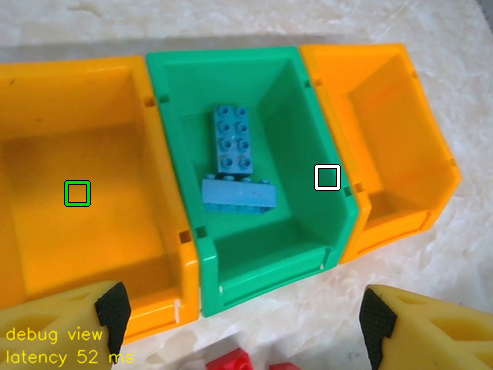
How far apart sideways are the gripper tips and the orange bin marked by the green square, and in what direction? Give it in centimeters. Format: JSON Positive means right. {"right_cm": -13.0}
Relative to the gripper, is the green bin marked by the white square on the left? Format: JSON {"estimate": false}
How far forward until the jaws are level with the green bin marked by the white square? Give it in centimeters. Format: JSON {"estimate_cm": 14.1}
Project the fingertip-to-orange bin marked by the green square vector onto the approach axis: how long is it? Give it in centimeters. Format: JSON {"estimate_cm": 14.0}
